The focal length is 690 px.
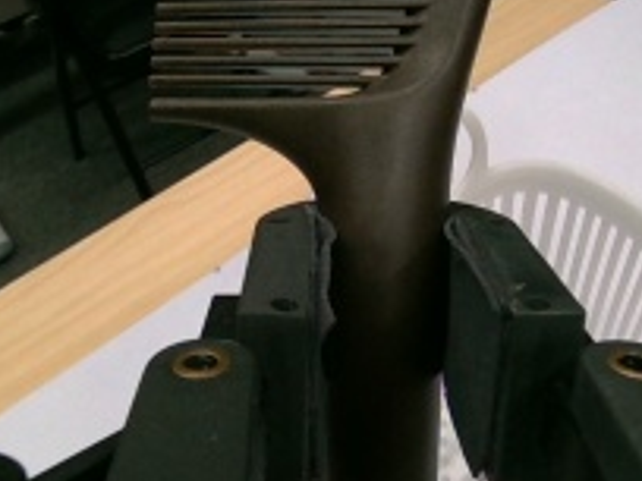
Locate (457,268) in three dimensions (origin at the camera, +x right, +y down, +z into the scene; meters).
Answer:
(0.019, 0.004, 0.094)

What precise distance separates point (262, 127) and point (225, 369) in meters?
0.04

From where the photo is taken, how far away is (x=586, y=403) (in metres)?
0.07

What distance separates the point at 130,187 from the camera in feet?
4.88

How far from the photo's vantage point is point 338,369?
0.10 m

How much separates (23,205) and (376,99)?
1534 mm

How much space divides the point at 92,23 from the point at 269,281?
43.24 inches

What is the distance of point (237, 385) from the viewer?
0.226ft

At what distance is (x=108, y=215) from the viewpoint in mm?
1433

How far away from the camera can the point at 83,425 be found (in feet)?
0.99

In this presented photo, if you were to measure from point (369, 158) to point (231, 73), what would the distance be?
0.02 metres

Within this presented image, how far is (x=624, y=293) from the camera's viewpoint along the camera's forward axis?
0.24 metres

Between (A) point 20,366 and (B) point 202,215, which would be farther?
(B) point 202,215

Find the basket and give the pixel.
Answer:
[612,262]

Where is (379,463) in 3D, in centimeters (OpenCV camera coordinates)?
(0.8, 3.2, 9.8)

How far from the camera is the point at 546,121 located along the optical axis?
1.345ft

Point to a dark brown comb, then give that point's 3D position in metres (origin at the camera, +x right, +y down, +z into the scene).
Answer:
(382, 199), at (0.009, -0.006, 0.096)

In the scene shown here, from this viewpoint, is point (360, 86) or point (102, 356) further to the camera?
point (102, 356)

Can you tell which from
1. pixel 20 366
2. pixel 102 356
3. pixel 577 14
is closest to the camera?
pixel 102 356
